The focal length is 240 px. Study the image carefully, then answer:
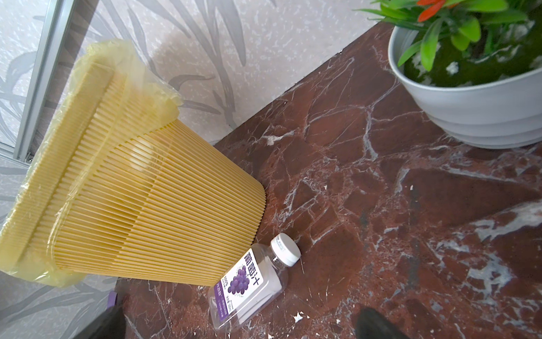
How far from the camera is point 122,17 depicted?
16.10 inches

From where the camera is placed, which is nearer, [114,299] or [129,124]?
[129,124]

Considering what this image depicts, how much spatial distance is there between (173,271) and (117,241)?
0.309ft

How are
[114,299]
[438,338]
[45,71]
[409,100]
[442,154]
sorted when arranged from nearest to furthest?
[438,338] < [442,154] < [409,100] < [45,71] < [114,299]

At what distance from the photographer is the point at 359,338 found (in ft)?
0.31

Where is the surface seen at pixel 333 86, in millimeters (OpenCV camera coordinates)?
(102, -130, 429)

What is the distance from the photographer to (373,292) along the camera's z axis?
261 millimetres

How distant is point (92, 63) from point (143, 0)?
0.25 m

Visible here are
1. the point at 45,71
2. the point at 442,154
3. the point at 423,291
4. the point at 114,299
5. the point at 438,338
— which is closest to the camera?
the point at 438,338

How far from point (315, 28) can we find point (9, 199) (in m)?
0.96

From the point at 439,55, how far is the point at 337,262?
8.51 inches

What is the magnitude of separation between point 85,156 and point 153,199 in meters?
0.08

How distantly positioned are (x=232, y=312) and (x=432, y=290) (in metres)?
0.23

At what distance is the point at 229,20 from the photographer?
43.0 centimetres

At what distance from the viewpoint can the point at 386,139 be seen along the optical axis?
1.074ft

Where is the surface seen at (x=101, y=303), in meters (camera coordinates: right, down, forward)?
(-0.584, 0.435, 0.715)

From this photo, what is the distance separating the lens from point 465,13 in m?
0.17

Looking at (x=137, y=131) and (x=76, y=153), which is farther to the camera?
(x=137, y=131)

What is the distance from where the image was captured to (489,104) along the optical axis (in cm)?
18.3

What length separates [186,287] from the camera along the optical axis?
0.46 meters

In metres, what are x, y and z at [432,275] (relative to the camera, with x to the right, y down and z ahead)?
(0.147, 0.094, 0.239)

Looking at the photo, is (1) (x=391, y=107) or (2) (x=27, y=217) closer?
(2) (x=27, y=217)

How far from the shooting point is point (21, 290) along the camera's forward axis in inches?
22.50
